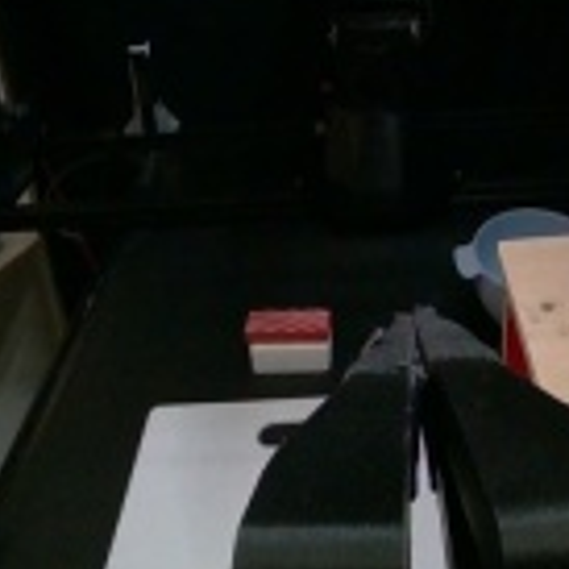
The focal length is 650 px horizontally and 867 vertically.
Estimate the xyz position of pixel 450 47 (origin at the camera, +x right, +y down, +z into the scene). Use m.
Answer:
(0.244, -0.261, 0.927)

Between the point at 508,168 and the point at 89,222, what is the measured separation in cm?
53.6

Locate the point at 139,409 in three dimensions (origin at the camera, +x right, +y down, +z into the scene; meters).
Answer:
(-0.122, 0.080, 0.582)

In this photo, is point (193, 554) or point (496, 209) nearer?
point (193, 554)

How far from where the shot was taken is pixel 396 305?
2.148ft

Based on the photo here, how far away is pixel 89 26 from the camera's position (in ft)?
3.150

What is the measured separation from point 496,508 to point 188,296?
63.2cm

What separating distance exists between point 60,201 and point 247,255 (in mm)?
261

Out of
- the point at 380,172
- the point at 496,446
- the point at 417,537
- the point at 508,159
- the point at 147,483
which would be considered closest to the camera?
the point at 496,446

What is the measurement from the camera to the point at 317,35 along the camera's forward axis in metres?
0.929

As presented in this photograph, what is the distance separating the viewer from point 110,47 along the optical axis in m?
0.968

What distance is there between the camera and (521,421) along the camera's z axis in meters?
0.089

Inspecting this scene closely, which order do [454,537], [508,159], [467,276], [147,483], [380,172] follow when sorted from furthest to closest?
[508,159], [380,172], [467,276], [147,483], [454,537]

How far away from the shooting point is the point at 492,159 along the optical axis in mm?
860

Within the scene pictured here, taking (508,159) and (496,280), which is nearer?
(496,280)

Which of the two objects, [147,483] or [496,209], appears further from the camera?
[496,209]

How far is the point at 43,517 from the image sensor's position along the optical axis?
0.508m

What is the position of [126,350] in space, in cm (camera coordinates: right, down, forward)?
(-14.6, 4.7, 64.1)

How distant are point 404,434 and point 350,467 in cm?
1.1

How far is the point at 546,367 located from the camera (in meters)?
0.402

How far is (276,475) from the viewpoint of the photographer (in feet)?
0.275

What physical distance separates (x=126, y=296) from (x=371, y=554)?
655 mm

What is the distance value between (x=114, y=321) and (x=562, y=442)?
2.053ft
